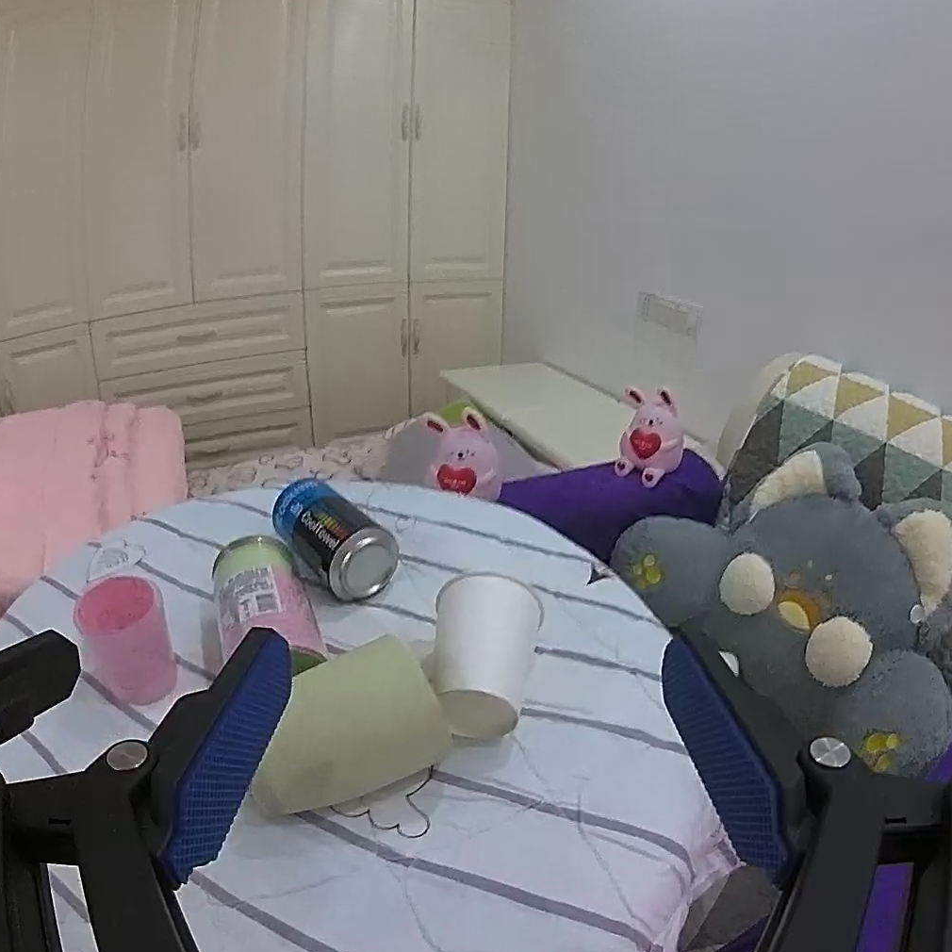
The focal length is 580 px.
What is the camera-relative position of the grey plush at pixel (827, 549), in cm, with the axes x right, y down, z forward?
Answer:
48.2, 8.5, 69.0
